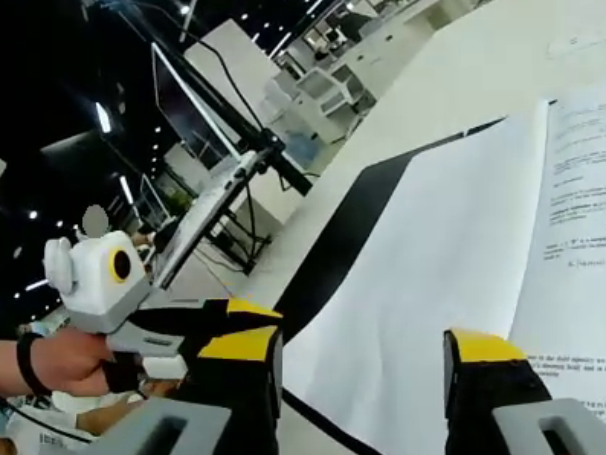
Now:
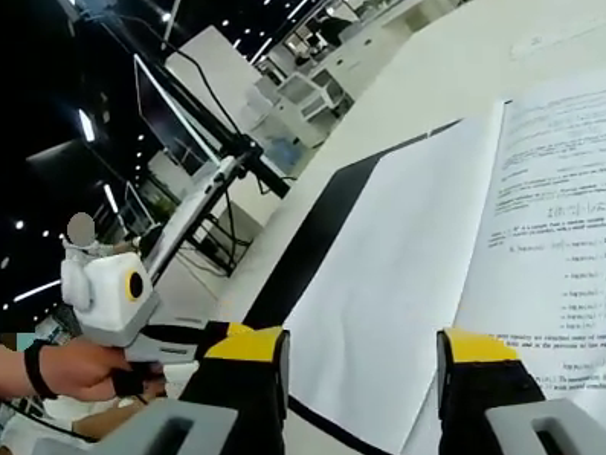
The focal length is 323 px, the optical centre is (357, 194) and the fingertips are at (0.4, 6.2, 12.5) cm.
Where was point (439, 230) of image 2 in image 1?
[486, 239]
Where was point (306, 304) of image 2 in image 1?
[334, 314]
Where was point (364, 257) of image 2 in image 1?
[398, 264]
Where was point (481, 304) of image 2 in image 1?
[538, 322]
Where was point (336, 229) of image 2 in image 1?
[366, 232]
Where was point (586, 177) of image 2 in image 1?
out of view
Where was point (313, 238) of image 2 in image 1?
[340, 240]
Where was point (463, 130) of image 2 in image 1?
[506, 130]
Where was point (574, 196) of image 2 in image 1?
out of view
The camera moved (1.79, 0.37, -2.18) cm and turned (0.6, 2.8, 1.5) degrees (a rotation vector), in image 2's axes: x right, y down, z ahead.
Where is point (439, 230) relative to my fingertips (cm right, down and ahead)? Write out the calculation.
Same point in image 1: (486, 239)
Lens distortion: too large to triangulate
Depth: about 22.9 cm
Right of the camera: about 6.0 cm
Down from the camera: about 2.6 cm
From the fingertips = (right, down, depth) - fingertips = (6.0, 2.6, 22.9) - (0.4, 6.2, 12.5) = (5.6, -3.6, 10.4) cm
Would closing now pinch that exact spot? no
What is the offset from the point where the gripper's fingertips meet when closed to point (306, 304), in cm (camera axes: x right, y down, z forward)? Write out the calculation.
Same point in image 1: (334, 314)
Lens distortion: too large to triangulate
Depth: about 29.0 cm
Right of the camera: about -4.8 cm
Down from the camera: about 10.4 cm
From the fingertips = (right, down, depth) - fingertips = (-4.8, 10.4, 29.0) - (0.4, 6.2, 12.5) = (-5.2, 4.2, 16.5) cm
Would closing now pinch that exact spot? no
